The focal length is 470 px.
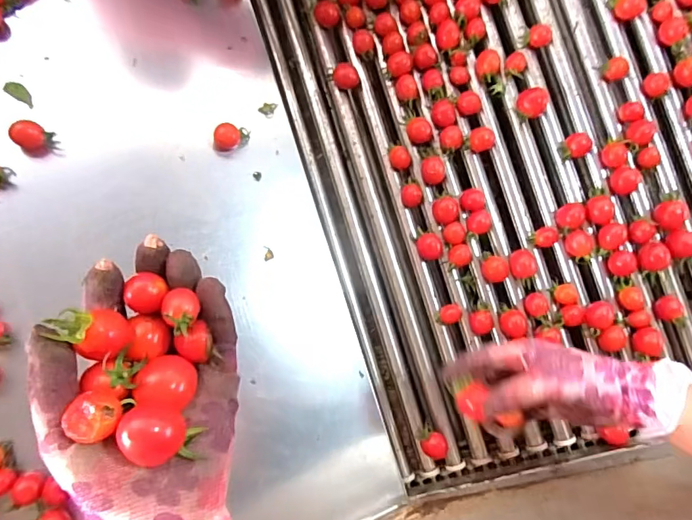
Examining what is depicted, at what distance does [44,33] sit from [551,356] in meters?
0.598

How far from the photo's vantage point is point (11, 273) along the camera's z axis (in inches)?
18.22

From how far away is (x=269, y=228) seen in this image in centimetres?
53.9

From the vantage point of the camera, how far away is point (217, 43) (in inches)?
22.00

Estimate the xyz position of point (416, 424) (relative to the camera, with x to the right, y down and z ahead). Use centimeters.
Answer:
(8.3, 19.5, 56.3)

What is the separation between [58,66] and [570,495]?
677 millimetres

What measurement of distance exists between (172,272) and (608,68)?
1.658 ft

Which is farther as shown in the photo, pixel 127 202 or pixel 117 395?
pixel 127 202

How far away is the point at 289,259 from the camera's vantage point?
537mm

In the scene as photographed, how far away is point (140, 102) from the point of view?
524 millimetres

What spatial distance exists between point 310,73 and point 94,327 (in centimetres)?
45.1

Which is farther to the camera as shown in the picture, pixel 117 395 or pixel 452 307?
pixel 452 307

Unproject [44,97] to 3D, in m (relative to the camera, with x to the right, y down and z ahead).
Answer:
(-0.314, -0.169, 0.493)

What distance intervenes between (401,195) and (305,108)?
0.555 ft

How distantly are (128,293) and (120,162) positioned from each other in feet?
1.002

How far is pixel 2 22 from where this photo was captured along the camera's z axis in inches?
19.29

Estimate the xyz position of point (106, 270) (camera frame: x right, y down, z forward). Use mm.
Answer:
(-124, 6, 245)

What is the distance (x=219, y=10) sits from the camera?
567 mm

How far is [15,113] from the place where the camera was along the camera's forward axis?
0.484 meters

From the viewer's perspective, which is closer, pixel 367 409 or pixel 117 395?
pixel 117 395

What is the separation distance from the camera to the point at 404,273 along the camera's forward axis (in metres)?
0.573
